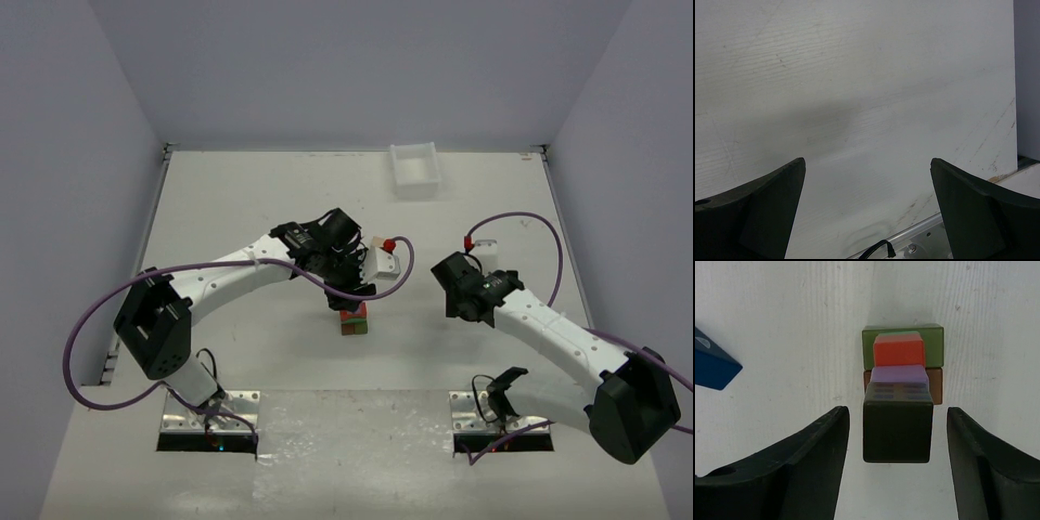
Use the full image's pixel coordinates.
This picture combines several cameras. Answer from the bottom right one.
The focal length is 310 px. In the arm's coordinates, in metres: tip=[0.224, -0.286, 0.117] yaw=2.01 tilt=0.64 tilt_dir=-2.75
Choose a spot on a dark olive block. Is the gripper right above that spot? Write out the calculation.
Dark olive block: at (897, 432)
Going straight down, the gripper lands at: (894, 429)
Gap right in the image ≈ 0.001 m
Gap up in the image ≈ 0.003 m
Image right, in the arm's axes = (cos(yaw), sin(yaw)) = (cos(2.01), sin(2.01)) = (-0.425, 0.905)
Image up, in the arm's axes = (-sin(yaw), cos(yaw)) = (-0.905, -0.425)
Move = gap right * image right + gap up * image up = 0.001 * (-0.425, 0.905) + 0.003 * (-0.905, -0.425) = (-0.003, 0.000) m
Goal = tip + move = (0.224, -0.286) + (-0.003, 0.000) = (0.221, -0.286) m
Distance to move = sqrt((-0.003)^2 + 0.000^2) = 0.003 m
Lined up (within 0.02 m)? 0.003 < 0.02, so yes
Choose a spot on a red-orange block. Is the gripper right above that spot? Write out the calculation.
Red-orange block: at (898, 351)
Going straight down, the gripper lands at: (894, 429)
Gap right in the image ≈ 0.002 m
Gap up in the image ≈ 0.032 m
Image right, in the arm's axes = (cos(yaw), sin(yaw)) = (cos(2.01), sin(2.01)) = (-0.425, 0.905)
Image up, in the arm's axes = (-sin(yaw), cos(yaw)) = (-0.905, -0.425)
Move = gap right * image right + gap up * image up = 0.002 * (-0.425, 0.905) + 0.032 * (-0.905, -0.425) = (-0.030, -0.012) m
Goal = tip + move = (0.224, -0.286) + (-0.030, -0.012) = (0.194, -0.298) m
Distance to move = sqrt((-0.030)^2 + (-0.012)^2) = 0.032 m
Lined up (within 0.02 m)? 0.032 >= 0.02, so no
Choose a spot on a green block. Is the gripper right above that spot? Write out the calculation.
Green block: at (903, 333)
Going straight down, the gripper lands at: (894, 429)
Gap right in the image ≈ 0.006 m
Gap up in the image ≈ 0.040 m
Image right, in the arm's axes = (cos(yaw), sin(yaw)) = (cos(2.01), sin(2.01)) = (-0.425, 0.905)
Image up, in the arm's axes = (-sin(yaw), cos(yaw)) = (-0.905, -0.425)
Move = gap right * image right + gap up * image up = 0.006 * (-0.425, 0.905) + 0.040 * (-0.905, -0.425) = (-0.039, -0.012) m
Goal = tip + move = (0.224, -0.286) + (-0.039, -0.012) = (0.185, -0.298) m
Distance to move = sqrt((-0.039)^2 + (-0.012)^2) = 0.041 m
Lined up (within 0.02 m)? 0.041 >= 0.02, so no
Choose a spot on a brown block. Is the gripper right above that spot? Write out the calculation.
Brown block: at (935, 385)
Going straight down, the gripper lands at: (894, 429)
Gap right in the image ≈ 0.030 m
Gap up in the image ≈ 0.001 m
Image right, in the arm's axes = (cos(yaw), sin(yaw)) = (cos(2.01), sin(2.01)) = (-0.425, 0.905)
Image up, in the arm's axes = (-sin(yaw), cos(yaw)) = (-0.905, -0.425)
Move = gap right * image right + gap up * image up = 0.030 * (-0.425, 0.905) + 0.001 * (-0.905, -0.425) = (-0.014, 0.027) m
Goal = tip + move = (0.224, -0.286) + (-0.014, 0.027) = (0.210, -0.259) m
Distance to move = sqrt((-0.014)^2 + 0.027^2) = 0.030 m
Lined up (within 0.02 m)? 0.030 >= 0.02, so no
